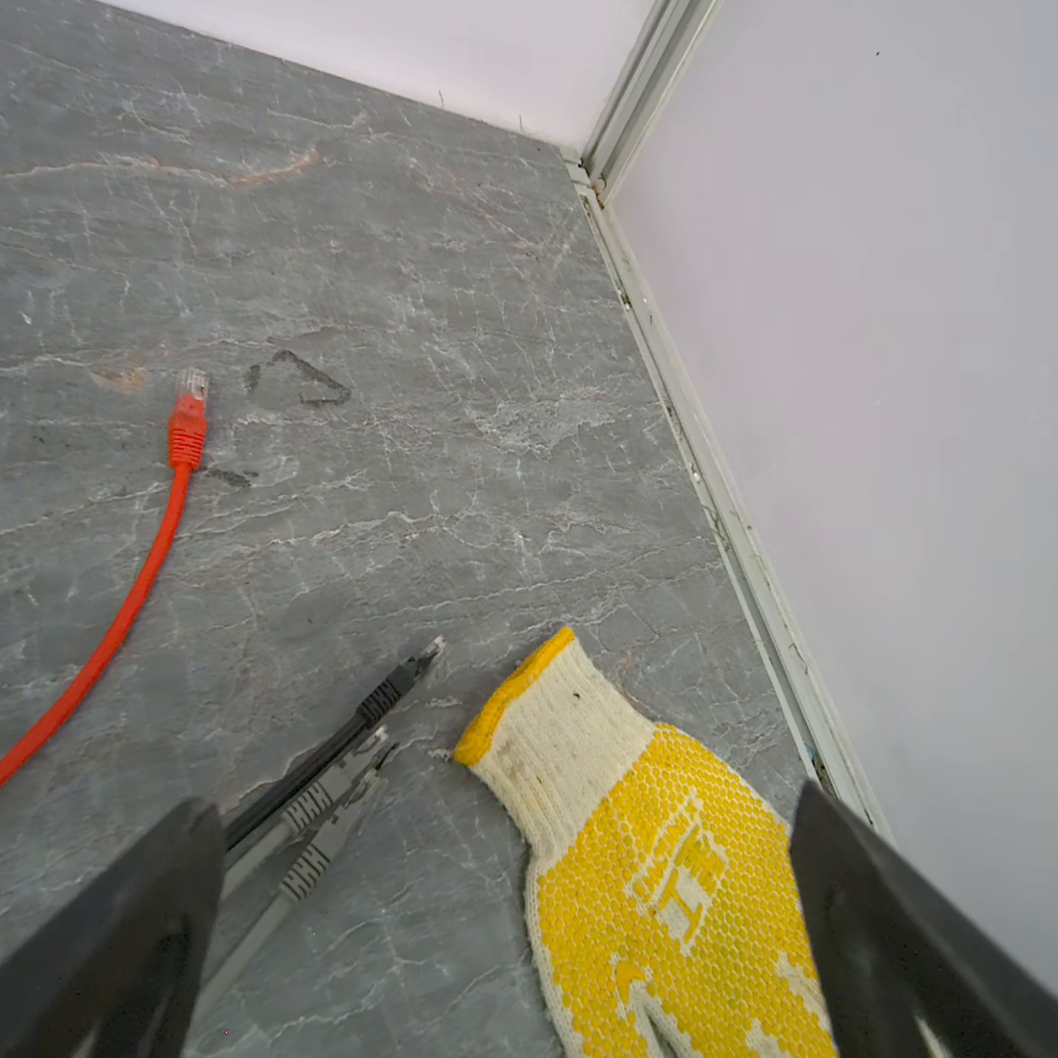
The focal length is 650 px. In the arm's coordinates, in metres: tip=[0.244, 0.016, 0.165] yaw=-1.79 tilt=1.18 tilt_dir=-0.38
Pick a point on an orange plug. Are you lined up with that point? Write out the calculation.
Orange plug: at (188, 415)
Going straight down, the gripper lands at: (330, 946)
Offset right in the image ≈ -0.090 m
Offset up in the image ≈ 0.171 m
Image right, in the arm's axes = (cos(yaw), sin(yaw)) = (cos(-1.79), sin(-1.79)) = (-0.217, -0.976)
Image up, in the arm's axes = (-sin(yaw), cos(yaw)) = (0.976, -0.217)
Move = offset right × image right + offset up × image up = -0.090 × (-0.217, -0.976) + 0.171 × (0.976, -0.217) = (0.186, 0.051) m
New position = tip + move = (0.244, 0.016) + (0.186, 0.051) = (0.430, 0.067) m
Length of the move = √(0.186² + 0.051²) = 0.193 m
Lined up (within 0.02 m)? 0.193 ≥ 0.02, so no
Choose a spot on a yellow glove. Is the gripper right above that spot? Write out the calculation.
Yellow glove: at (663, 904)
Going straight down, the gripper lands at: (330, 946)
Offset right in the image ≈ 0.120 m
Offset up in the image ≈ 0.013 m
Image right, in the arm's axes = (cos(yaw), sin(yaw)) = (cos(-1.79), sin(-1.79)) = (-0.217, -0.976)
Image up, in the arm's axes = (-sin(yaw), cos(yaw)) = (0.976, -0.217)
Move = offset right × image right + offset up × image up = 0.120 × (-0.217, -0.976) + 0.013 × (0.976, -0.217) = (-0.013, -0.120) m
New position = tip + move = (0.244, 0.016) + (-0.013, -0.120) = (0.231, -0.104) m
Length of the move = √((-0.013)² + (-0.120)²) = 0.121 m
Lined up (within 0.02 m)? 0.121 ≥ 0.02, so no
